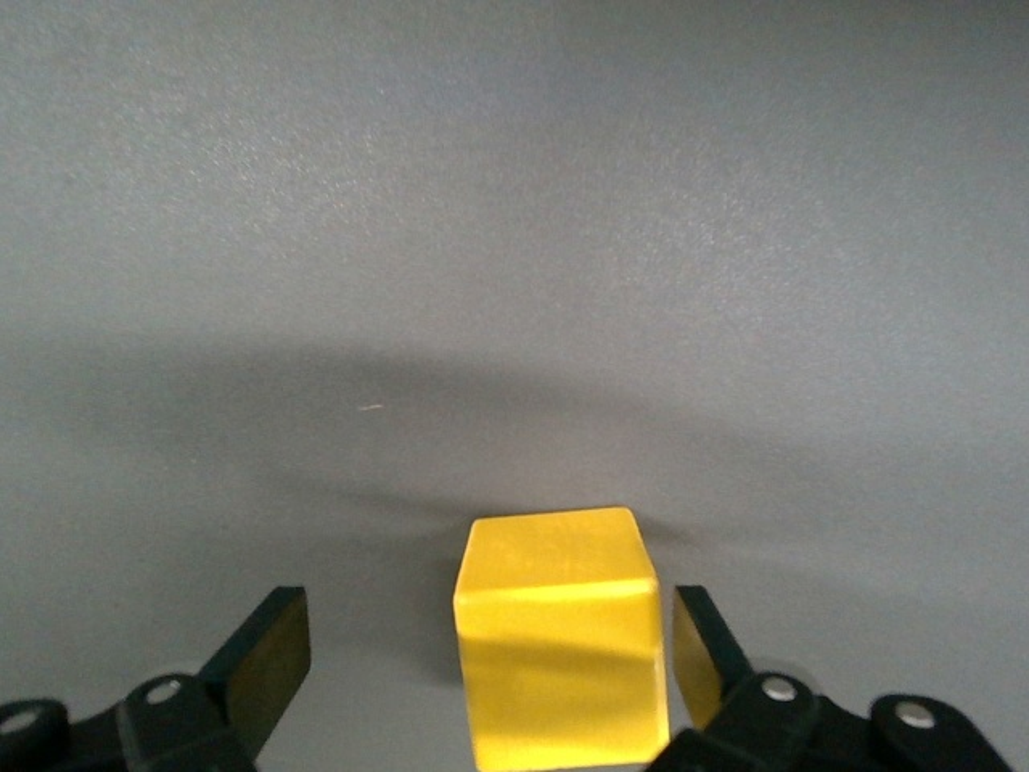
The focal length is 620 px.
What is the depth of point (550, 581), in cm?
14.6
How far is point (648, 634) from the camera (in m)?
0.143
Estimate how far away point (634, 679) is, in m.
0.144
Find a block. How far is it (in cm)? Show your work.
Position in the image: (560, 637)
Edges: (458, 649), (663, 632)
Size in the image = √((663 - 458)² + (649 - 632)²) = 206 px
Physical size ≈ 4.8 cm
Depth = focal length × physical size / size in the image = 620 × 4.8 / 206 = 14.4 cm
